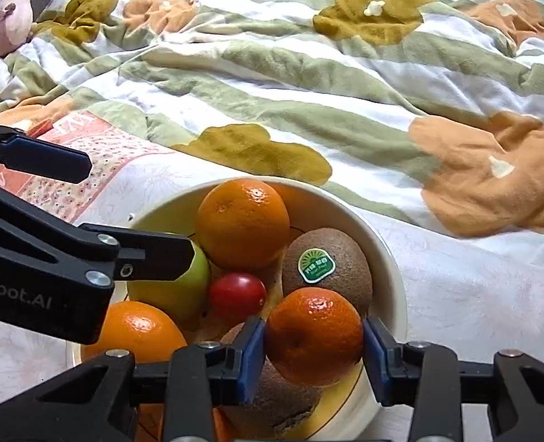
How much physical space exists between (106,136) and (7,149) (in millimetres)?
287

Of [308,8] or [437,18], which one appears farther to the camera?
[308,8]

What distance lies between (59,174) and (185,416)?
0.19 metres

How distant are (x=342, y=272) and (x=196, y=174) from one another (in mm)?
195

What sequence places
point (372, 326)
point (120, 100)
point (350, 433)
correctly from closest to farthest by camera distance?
point (372, 326) → point (350, 433) → point (120, 100)

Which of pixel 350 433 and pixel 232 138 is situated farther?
pixel 232 138

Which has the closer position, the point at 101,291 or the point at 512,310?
the point at 101,291

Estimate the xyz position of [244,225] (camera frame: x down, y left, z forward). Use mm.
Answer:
(3, 16, 243)

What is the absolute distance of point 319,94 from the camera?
2.206 feet

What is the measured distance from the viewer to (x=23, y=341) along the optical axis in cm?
27.4

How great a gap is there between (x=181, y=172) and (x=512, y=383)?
331 mm

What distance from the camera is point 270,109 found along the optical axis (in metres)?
0.69

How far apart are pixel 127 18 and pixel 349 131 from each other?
78.1 cm

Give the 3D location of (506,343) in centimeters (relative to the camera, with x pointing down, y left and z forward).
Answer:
(7.2, -13.6, 21.1)

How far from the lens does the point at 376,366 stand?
10.7cm

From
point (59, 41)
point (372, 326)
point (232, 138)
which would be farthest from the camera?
point (59, 41)

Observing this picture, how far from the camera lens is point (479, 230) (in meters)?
0.48

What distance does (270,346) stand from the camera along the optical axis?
0.443 ft

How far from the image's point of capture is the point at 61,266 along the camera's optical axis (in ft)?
0.31

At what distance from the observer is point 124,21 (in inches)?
39.30

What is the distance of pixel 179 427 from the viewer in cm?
6.3

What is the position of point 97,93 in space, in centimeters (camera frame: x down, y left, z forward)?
(-29.8, 41.2, 89.4)

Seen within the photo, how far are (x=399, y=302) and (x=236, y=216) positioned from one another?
0.10 meters
